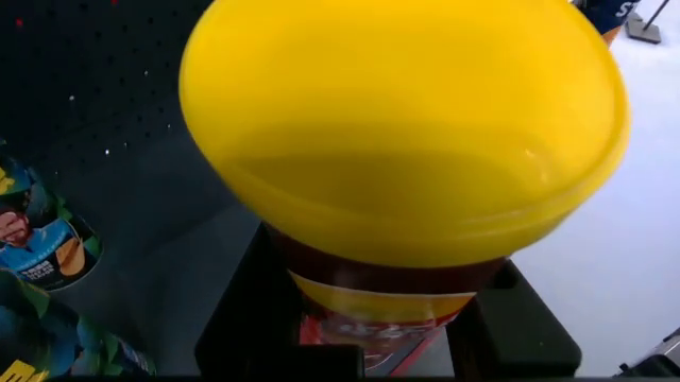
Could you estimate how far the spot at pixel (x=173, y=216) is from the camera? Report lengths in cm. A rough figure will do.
I'd say 37 cm.
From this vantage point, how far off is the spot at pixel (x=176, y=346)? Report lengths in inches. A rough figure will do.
About 11 in.
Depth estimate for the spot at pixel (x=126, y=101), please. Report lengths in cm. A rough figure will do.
Roughly 39 cm from the viewpoint.
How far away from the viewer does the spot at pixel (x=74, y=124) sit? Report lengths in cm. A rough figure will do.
Depth: 37 cm.
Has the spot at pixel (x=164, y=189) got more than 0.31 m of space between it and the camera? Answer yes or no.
yes
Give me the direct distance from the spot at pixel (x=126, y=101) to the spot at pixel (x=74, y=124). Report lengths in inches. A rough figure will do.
It comes to 2 in.
